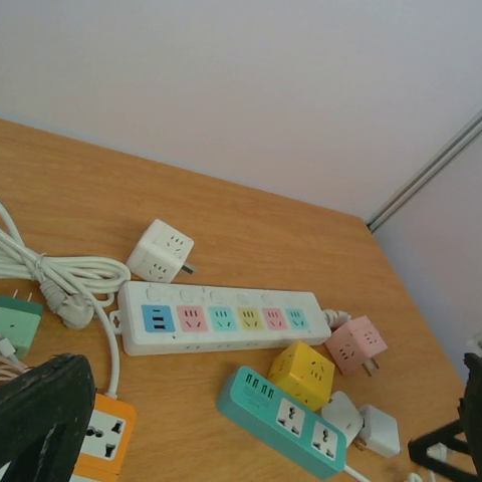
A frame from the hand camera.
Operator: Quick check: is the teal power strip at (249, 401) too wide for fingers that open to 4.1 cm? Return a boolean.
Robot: True
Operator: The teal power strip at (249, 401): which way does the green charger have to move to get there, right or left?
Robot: Right.
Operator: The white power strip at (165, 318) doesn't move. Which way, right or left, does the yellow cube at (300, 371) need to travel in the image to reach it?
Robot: Left.
